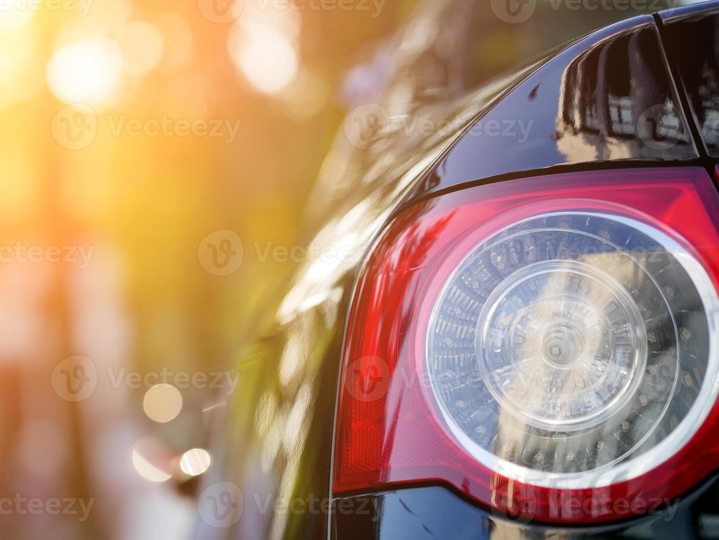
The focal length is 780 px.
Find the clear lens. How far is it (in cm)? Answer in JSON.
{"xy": [572, 344], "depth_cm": 43.4}
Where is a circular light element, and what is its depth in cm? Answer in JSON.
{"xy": [560, 344], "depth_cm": 43.4}
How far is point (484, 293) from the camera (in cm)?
44.5
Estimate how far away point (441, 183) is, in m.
0.469
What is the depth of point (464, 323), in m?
0.448
